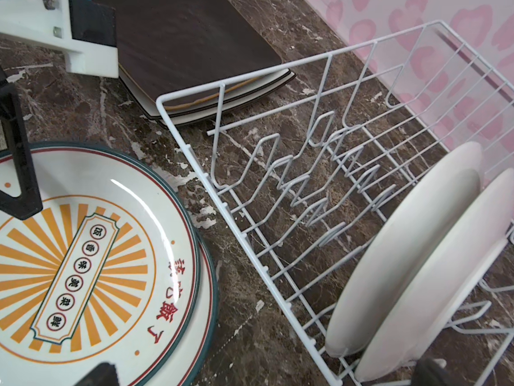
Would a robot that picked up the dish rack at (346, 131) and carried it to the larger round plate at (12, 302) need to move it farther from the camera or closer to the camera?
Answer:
closer
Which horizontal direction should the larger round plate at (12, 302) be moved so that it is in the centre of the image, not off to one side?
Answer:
right
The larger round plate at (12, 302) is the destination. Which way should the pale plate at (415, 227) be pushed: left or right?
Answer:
left
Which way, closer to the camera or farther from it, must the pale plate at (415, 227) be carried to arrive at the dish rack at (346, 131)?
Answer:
farther
